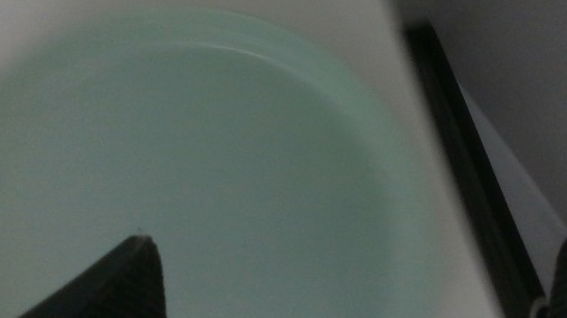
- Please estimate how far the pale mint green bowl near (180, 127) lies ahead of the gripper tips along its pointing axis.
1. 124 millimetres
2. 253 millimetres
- 1
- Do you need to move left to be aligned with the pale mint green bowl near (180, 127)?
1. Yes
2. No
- 1
